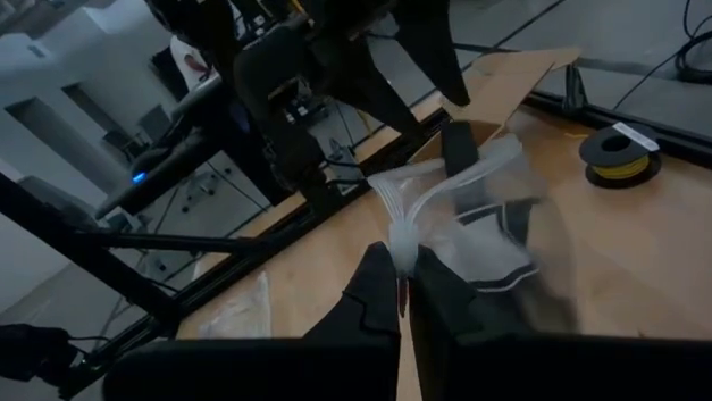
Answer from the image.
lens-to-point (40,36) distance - 4.11 m
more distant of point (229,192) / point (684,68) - point (229,192)
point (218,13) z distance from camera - 0.46 m
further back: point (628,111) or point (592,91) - point (592,91)
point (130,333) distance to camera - 0.73 m
